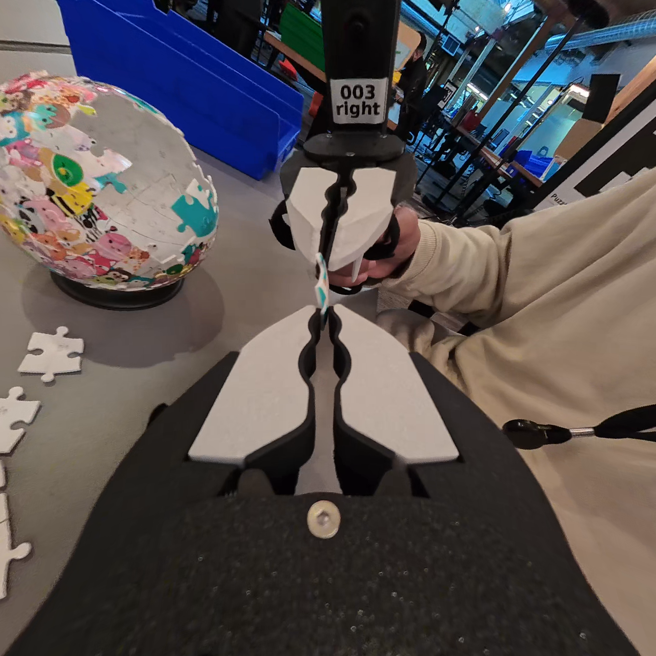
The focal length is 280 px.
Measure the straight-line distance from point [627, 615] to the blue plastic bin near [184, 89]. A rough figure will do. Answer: 673 millimeters
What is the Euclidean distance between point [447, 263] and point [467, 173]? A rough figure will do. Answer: 4760 millimeters
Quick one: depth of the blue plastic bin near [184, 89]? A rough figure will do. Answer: 369 millimeters
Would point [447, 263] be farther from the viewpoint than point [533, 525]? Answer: yes
